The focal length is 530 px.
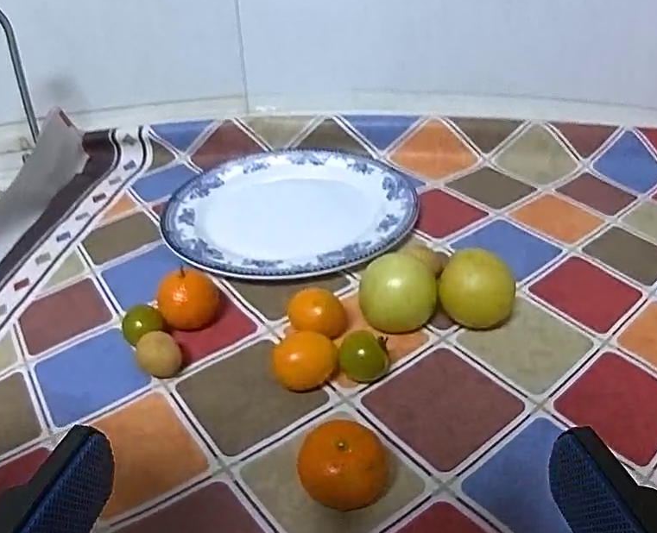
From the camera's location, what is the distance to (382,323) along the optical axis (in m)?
0.324

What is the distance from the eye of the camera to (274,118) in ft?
1.812

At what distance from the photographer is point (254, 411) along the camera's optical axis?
0.940ft

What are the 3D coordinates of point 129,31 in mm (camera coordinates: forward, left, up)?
(526, 224, 264)

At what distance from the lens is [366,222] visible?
436 mm

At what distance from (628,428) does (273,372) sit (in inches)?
8.29

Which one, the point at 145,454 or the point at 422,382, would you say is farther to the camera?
the point at 422,382

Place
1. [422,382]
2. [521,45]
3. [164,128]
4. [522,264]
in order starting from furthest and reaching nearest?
[164,128], [521,45], [522,264], [422,382]

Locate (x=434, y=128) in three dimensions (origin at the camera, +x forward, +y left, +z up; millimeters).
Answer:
(530, -109, 142)

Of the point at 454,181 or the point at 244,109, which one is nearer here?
the point at 454,181

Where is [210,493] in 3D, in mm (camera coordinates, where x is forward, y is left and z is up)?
(242, 59, -113)

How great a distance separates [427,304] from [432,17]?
33.4cm

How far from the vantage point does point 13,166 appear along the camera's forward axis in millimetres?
611

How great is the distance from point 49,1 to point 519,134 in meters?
0.552

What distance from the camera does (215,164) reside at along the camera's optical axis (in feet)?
1.843

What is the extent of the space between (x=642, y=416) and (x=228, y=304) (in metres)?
0.278

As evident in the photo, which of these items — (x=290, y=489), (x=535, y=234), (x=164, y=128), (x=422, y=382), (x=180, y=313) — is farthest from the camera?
(x=164, y=128)

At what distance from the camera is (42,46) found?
0.537 meters

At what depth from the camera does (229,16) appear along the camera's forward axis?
51.2cm

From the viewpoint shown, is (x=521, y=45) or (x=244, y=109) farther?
(x=244, y=109)

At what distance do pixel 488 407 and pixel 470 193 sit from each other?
9.86 inches

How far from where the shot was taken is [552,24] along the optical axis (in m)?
0.482

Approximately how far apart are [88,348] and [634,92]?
1.956ft
